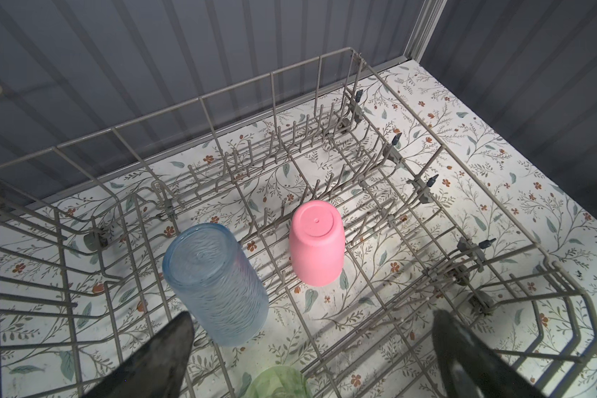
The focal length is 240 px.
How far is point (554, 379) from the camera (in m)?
0.345
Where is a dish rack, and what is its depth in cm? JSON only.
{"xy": [127, 223], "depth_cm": 41.0}
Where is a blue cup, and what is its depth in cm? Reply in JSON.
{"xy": [211, 277], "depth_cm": 20.9}
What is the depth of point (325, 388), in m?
0.321
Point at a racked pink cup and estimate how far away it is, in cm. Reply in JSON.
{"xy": [318, 235], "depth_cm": 27.1}
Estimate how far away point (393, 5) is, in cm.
56.1
